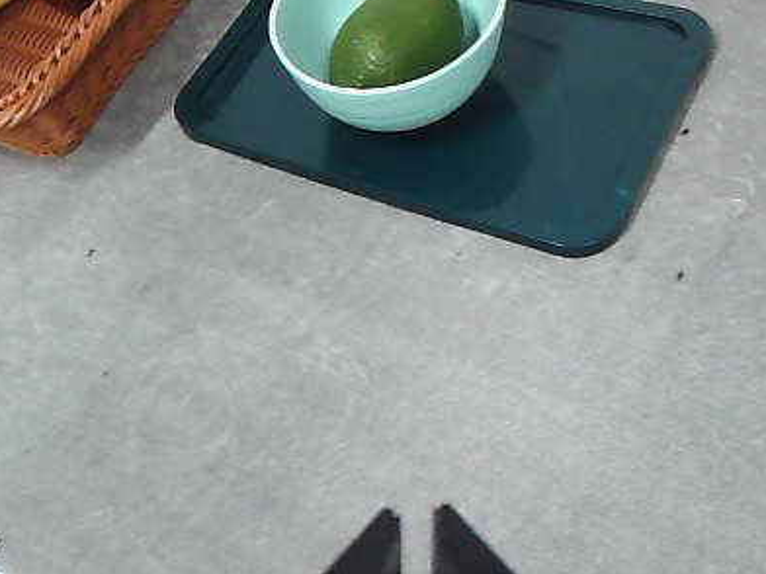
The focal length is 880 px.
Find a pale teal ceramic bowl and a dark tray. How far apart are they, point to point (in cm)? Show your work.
Pale teal ceramic bowl: at (309, 10), depth ≈ 45.9 cm
Dark tray: at (593, 116), depth ≈ 45.3 cm
Gap in the image plane ≈ 15.6 cm
Depth gap = 45.9 - 45.3 = 0.6 cm
Straight-line distance = √(gap in the image plane² + depth gap²) = √(15.6² + 0.6²) = 15.6 cm
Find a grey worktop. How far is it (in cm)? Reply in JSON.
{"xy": [358, 387], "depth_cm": 40.1}
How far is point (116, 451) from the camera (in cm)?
40.5
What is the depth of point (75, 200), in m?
0.49
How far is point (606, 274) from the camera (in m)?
0.41
